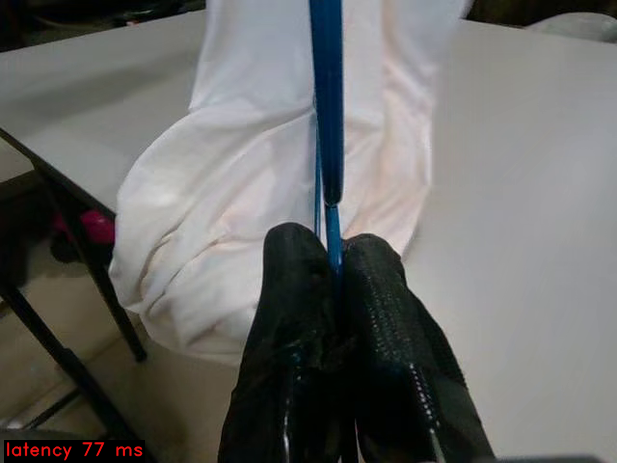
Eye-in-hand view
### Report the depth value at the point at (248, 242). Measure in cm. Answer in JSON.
{"value_cm": 21.5}

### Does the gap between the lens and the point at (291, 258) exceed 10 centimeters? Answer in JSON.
{"value": false}

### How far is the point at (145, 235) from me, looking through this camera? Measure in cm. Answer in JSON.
{"value_cm": 21.9}

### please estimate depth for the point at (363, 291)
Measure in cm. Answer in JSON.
{"value_cm": 7.1}

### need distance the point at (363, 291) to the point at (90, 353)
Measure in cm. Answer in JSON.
{"value_cm": 99.6}

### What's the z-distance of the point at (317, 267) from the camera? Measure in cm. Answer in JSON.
{"value_cm": 7.7}

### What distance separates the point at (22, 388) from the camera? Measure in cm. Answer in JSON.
{"value_cm": 83.0}

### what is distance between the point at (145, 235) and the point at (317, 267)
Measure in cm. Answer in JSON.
{"value_cm": 17.0}

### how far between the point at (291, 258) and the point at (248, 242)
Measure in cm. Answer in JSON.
{"value_cm": 14.1}

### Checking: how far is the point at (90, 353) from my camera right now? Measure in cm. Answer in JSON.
{"value_cm": 88.1}

